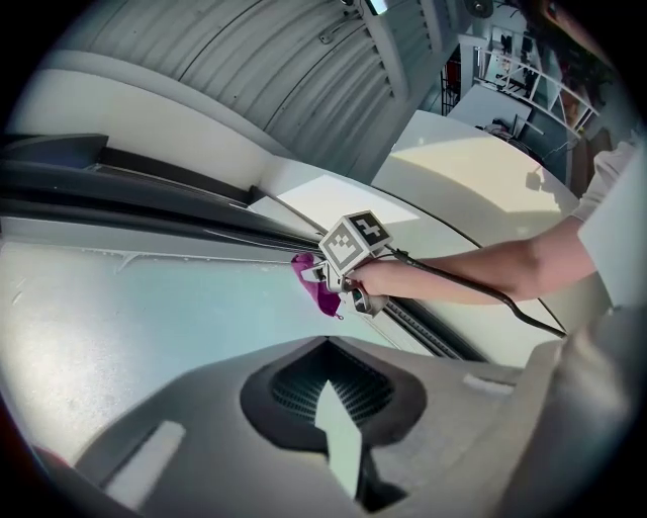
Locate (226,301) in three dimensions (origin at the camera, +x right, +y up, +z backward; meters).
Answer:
(-0.159, -0.069, -0.214)

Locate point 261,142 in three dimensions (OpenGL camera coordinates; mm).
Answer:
(-455, 827, -867)

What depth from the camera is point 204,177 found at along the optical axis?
683 millimetres

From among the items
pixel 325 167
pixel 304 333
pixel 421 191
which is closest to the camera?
pixel 304 333

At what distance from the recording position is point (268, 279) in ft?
1.10

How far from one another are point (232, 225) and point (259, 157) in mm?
897

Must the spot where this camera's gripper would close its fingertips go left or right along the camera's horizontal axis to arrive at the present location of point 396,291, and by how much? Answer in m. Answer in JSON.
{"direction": "right", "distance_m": 0.099}

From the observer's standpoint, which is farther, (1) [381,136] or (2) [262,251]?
(1) [381,136]

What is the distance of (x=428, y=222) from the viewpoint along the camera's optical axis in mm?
426

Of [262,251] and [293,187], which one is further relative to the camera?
[293,187]

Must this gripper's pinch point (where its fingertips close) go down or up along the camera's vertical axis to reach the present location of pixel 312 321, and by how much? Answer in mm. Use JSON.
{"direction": "down", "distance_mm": 72}

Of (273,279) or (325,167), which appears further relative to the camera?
(325,167)

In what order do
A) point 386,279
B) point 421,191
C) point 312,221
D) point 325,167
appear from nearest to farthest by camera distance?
point 386,279 → point 421,191 → point 312,221 → point 325,167

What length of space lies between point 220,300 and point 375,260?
0.25 m

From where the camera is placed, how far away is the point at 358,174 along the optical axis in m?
1.93

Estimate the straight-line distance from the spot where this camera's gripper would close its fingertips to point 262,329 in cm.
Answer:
15.6

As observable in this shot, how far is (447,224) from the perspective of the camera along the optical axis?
1.301 feet

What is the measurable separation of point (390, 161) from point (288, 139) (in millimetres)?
1158

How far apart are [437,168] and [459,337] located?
0.56 meters

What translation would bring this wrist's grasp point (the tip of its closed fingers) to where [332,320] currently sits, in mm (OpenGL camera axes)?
(6, -86, -222)

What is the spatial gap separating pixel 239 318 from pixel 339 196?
56.1cm

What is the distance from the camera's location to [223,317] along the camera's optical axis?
188mm

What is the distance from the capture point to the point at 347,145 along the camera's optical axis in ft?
5.43

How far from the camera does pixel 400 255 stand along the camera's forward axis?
0.19 metres

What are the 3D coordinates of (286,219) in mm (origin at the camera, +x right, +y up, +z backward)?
(-189, 193, -703)

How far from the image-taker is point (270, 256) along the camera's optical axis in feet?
1.29

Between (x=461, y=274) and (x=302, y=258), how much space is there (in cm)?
29.1
